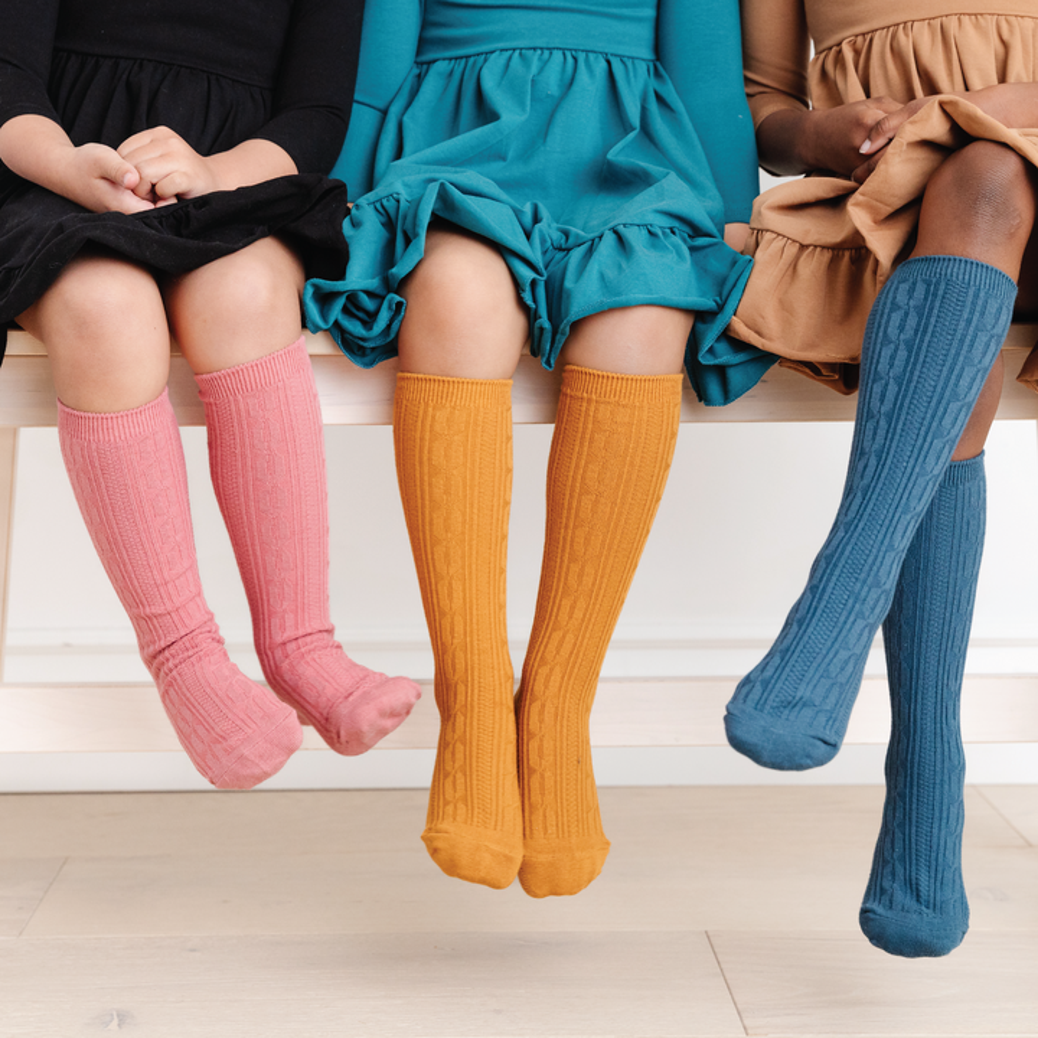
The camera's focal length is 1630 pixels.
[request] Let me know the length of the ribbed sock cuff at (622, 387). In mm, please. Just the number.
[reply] 80
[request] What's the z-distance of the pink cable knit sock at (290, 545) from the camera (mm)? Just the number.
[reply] 1122
